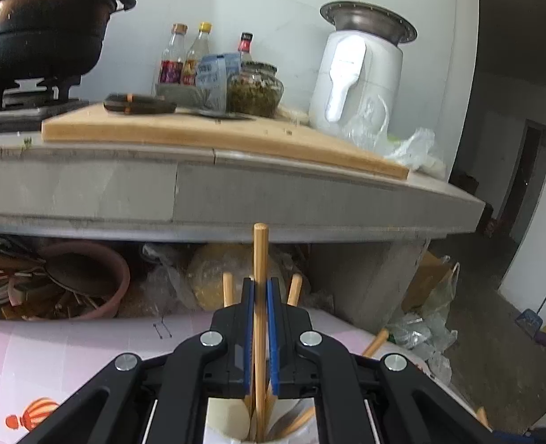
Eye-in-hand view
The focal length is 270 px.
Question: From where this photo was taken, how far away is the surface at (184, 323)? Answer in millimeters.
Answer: 402 millimeters

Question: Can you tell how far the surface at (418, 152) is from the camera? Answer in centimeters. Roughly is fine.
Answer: 46 centimeters

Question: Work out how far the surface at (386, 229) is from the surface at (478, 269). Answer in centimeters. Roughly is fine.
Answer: 281 centimeters

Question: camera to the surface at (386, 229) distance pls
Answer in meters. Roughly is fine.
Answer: 0.35 meters

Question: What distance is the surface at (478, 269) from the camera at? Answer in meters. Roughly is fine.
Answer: 2.25 meters

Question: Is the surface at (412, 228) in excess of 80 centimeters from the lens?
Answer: no

